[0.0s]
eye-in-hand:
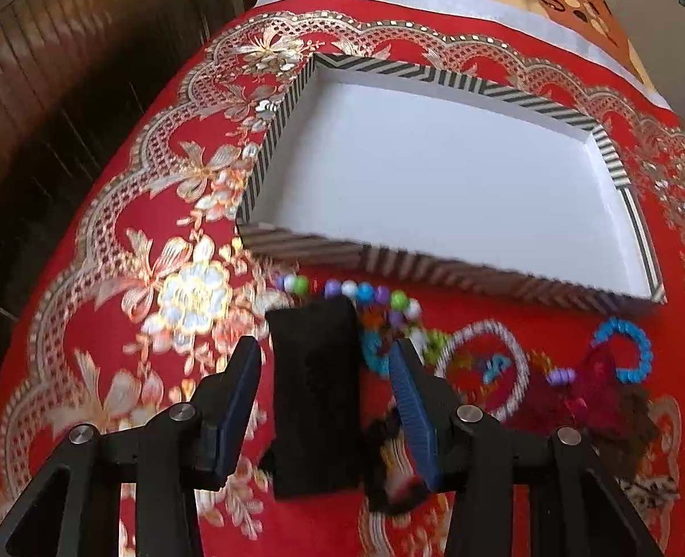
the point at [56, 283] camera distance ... 0.216 m.
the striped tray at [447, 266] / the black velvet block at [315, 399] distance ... 0.106 m.
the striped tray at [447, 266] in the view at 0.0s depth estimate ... 0.199 m.
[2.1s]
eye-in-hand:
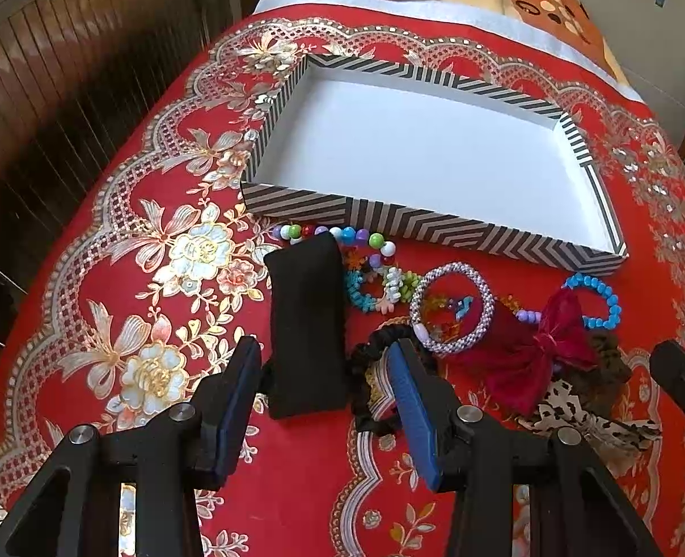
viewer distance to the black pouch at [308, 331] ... 0.193 m.
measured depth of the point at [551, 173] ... 0.320 m.
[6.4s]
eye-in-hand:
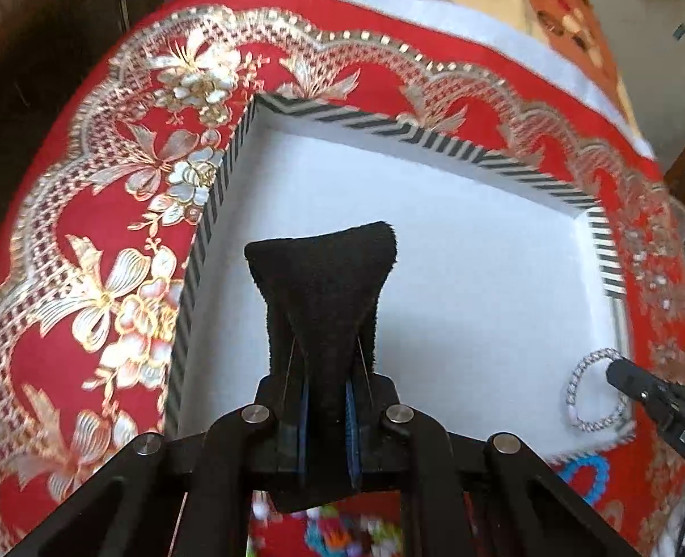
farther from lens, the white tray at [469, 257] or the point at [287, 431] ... The white tray at [469, 257].
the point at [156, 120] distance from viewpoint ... 0.227 m.
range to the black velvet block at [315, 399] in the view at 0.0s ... 0.161 m.
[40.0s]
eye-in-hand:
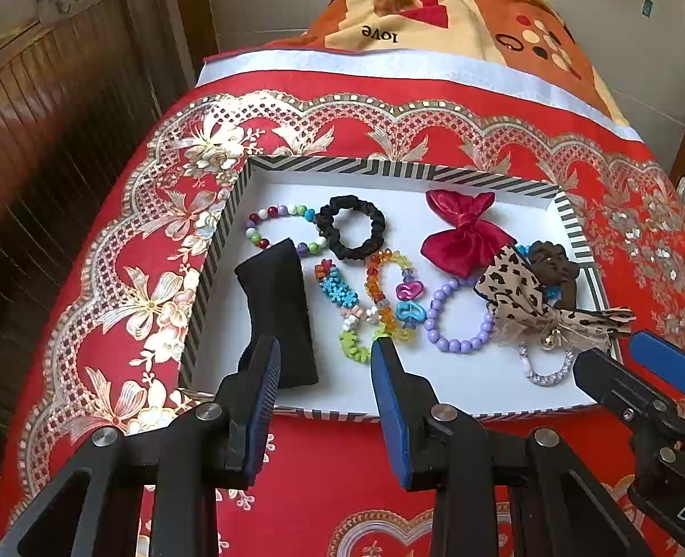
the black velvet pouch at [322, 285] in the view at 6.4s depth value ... 0.115 m.
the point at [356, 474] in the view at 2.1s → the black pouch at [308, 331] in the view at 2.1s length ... 0.091 m.
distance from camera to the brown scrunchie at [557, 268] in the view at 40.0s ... 0.263 m.
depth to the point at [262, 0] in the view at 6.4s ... 0.257 m.
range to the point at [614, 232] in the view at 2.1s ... 0.250 m.
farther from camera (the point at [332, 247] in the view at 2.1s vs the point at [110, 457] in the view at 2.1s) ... The point at [332, 247] in the view at 2.1s.
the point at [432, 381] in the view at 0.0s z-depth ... 0.095 m.
